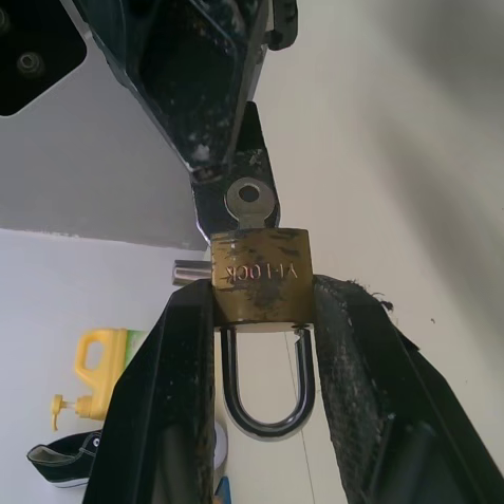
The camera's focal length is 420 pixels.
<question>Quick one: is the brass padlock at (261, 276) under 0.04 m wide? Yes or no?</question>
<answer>Yes</answer>
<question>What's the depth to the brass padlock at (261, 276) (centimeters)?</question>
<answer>9.6</answer>
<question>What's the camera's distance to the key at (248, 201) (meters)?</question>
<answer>0.114</answer>
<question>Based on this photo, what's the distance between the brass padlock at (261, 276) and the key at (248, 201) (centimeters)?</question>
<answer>2.7</answer>
